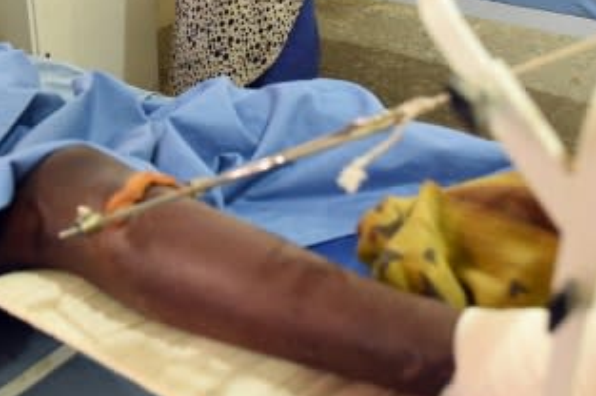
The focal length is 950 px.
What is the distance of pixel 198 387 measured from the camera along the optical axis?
809 millimetres

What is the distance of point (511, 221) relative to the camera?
2.83 feet

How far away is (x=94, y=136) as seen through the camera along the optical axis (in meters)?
1.38

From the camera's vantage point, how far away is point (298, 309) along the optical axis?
839mm

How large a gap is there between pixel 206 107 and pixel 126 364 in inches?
25.8

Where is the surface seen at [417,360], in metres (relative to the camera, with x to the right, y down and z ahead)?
(0.09, 0.13, 0.77)

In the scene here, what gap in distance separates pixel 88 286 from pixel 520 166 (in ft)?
1.91

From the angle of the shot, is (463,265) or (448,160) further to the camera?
(448,160)

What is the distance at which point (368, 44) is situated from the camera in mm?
3187

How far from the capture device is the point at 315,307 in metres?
0.83

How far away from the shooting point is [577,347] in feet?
1.81

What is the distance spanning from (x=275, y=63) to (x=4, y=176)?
146 centimetres

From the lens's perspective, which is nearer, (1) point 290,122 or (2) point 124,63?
(1) point 290,122

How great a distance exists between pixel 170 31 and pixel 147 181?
234 centimetres

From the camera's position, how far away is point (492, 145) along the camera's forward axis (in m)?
1.40

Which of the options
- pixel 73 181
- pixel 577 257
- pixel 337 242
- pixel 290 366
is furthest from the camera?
pixel 337 242

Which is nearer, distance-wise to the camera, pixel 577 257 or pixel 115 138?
pixel 577 257

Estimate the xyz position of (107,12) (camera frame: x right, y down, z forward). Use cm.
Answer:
(-52, -51, 255)

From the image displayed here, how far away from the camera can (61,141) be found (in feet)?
3.74

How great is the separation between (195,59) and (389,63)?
2.72 feet

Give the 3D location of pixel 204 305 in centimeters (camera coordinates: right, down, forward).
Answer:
(-9, 10, 89)

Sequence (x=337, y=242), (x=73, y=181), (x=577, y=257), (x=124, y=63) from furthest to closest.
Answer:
(x=124, y=63) → (x=337, y=242) → (x=73, y=181) → (x=577, y=257)

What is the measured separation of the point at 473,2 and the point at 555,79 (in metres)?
0.71
